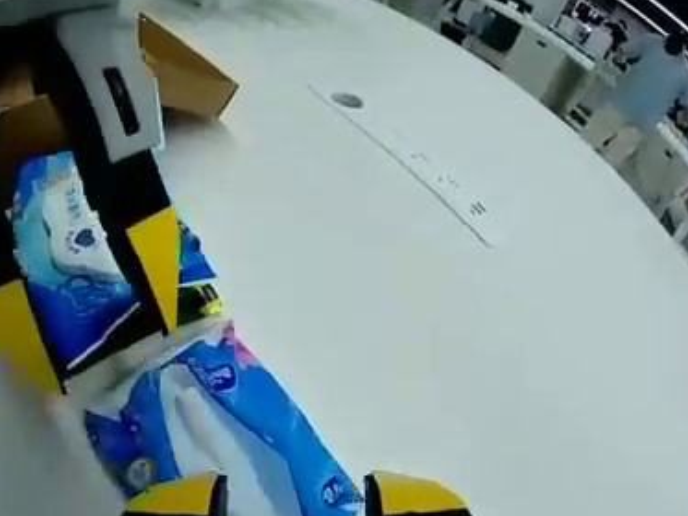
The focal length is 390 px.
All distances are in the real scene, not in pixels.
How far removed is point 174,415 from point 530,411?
10.08 inches

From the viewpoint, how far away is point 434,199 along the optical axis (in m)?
0.39

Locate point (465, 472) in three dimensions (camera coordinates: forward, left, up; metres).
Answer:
(0.220, -0.085, -0.138)

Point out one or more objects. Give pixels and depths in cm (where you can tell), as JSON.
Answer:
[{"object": "brown shoe box", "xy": [179, 65]}, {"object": "tissue pack", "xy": [209, 461], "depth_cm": 13.4}]

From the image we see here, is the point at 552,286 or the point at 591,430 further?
the point at 552,286

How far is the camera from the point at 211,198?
0.30m

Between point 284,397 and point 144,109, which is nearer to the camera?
point 144,109

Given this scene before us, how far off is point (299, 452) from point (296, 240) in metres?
0.18

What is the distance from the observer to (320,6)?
2.598 feet

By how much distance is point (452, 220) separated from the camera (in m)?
0.37

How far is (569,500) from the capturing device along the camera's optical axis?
0.22m

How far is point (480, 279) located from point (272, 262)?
0.602ft

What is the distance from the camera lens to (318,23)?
0.69 m

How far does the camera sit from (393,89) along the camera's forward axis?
538 millimetres

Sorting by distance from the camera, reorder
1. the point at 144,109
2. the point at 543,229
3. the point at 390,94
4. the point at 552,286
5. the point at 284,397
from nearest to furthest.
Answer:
the point at 144,109, the point at 284,397, the point at 552,286, the point at 543,229, the point at 390,94

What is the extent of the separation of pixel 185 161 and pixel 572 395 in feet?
1.33

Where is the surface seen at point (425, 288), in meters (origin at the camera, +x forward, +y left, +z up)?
(0.306, -0.065, -0.023)

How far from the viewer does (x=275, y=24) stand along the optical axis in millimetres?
625
